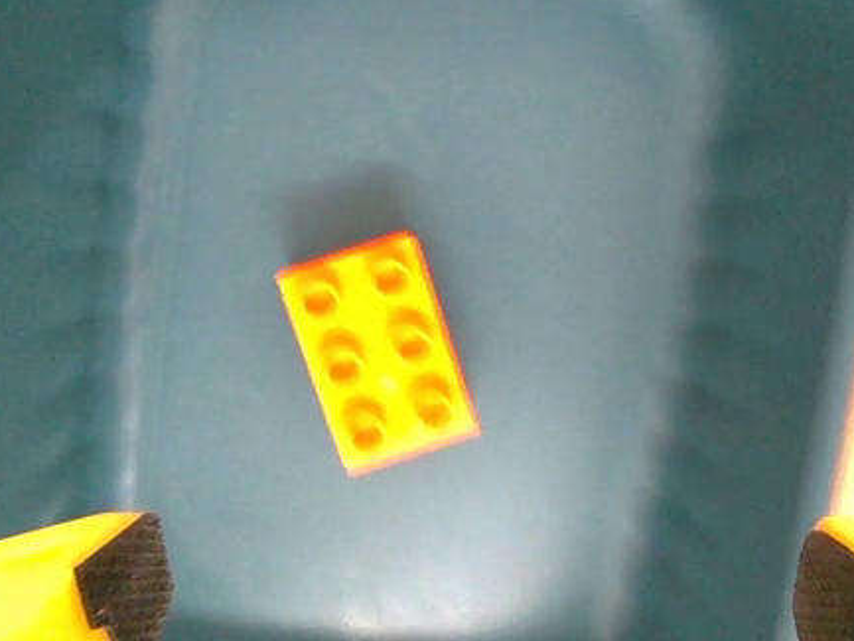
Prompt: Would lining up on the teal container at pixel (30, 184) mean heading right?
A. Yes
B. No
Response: B

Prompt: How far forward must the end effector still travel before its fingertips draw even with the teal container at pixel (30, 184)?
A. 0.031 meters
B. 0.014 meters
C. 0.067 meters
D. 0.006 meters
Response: C

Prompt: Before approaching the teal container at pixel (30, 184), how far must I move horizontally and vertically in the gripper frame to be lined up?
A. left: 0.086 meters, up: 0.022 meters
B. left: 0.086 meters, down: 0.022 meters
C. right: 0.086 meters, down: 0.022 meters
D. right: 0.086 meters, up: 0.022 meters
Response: A

